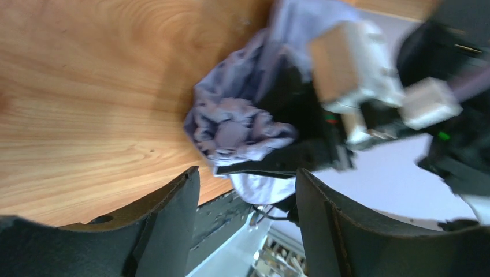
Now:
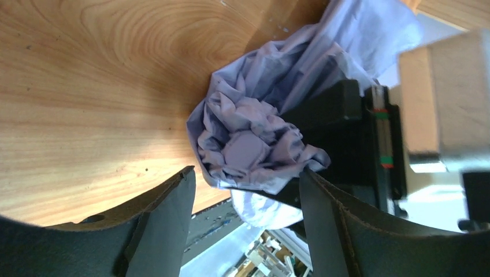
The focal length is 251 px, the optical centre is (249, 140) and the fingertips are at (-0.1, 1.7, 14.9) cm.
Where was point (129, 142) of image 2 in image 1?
[137, 121]
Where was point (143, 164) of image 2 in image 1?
[150, 145]
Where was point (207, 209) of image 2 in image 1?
[208, 202]
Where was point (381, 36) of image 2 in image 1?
[323, 31]
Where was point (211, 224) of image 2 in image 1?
[214, 221]
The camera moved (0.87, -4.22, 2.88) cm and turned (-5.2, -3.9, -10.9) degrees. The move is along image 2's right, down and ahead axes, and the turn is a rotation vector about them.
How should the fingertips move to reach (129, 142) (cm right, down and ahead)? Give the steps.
In image 1: (137, 121)
Lens distortion: small
Corrected for the turn = (137, 121) rotated by (5.2, 3.9, 10.9) degrees = (163, 80)
Disparity in y = 80 - 142 = -62 px
Pixels from centre = 80 - 140 = -60 px
Depth = (focal length · move down - pixels from centre · move ahead) / disparity = (251 · (-4.22) - (-60) · 2.88) / (-62) = (-1059.22 - (-172.8)) / (-62) = -886.42 / (-62) = 14.3 cm
Right of the camera = (x - centre x) · depth / focal length = (129 - 249) · 14.3 / 251 = -6.8 cm
Down from the camera = (y - centre y) · depth / focal length = (142 - 140) · 14.3 / 251 = 0.1 cm
From the fingertips = (right, down, depth) - fingertips = (-6.8, 0.1, 14.3) - (-0.1, 1.7, 14.9) = (-6.7, -1.6, -0.6) cm
Between the fingers? no
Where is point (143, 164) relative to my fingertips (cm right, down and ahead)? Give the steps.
In image 1: (150, 145)
Lens distortion: small
Corrected for the turn = (150, 145) rotated by (5.2, 3.9, 10.9) degrees = (172, 106)
Disparity in y = 106 - 164 = -58 px
Pixels from centre = 106 - 140 = -34 px
Depth = (focal length · move down - pixels from centre · move ahead) / disparity = (251 · (-4.22) - (-34) · 2.88) / (-58) = (-1059.22 - (-97.92)) / (-58) = -961.3 / (-58) = 16.6 cm
Right of the camera = (x - centre x) · depth / focal length = (143 - 249) · 16.6 / 251 = -7.0 cm
Down from the camera = (y - centre y) · depth / focal length = (164 - 140) · 16.6 / 251 = 1.6 cm
From the fingertips = (right, down, depth) - fingertips = (-7.0, 1.6, 16.6) - (-0.1, 1.7, 14.9) = (-6.9, -0.1, 1.7) cm
Between the fingers? no
